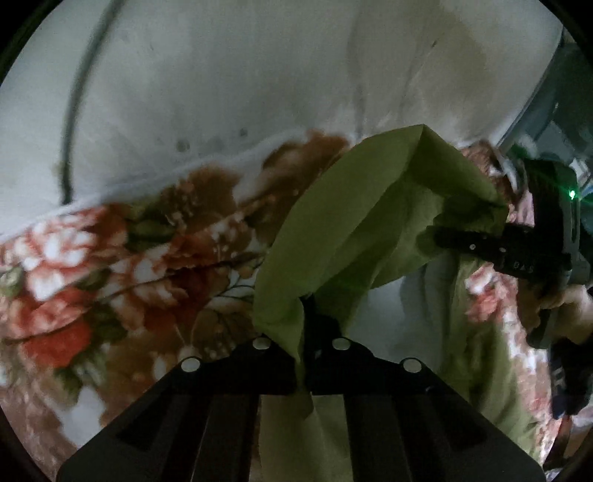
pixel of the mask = Not in frame.
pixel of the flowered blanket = 111,267
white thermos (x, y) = No white thermos in view.
